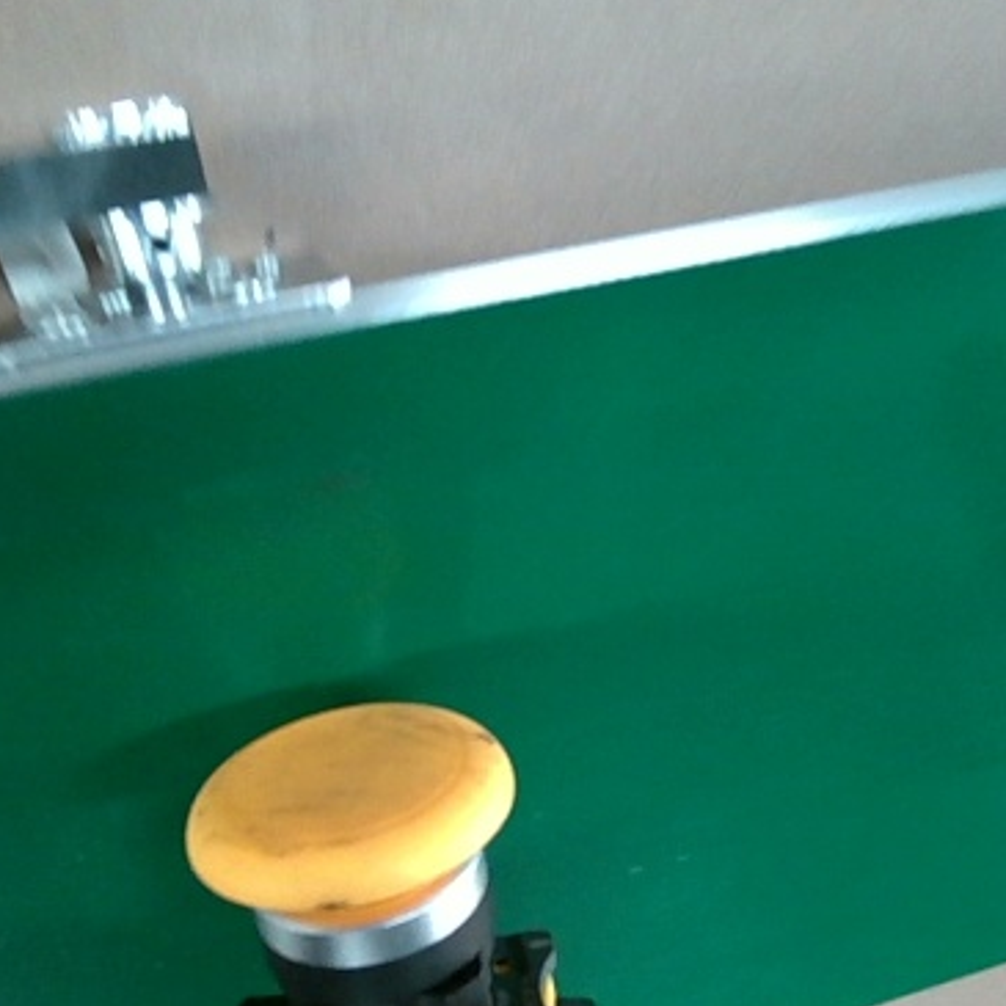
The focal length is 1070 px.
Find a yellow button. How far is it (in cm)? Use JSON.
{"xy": [351, 808], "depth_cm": 12.8}
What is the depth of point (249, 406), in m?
0.133
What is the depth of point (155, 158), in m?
0.149
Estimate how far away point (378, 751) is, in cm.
13.9
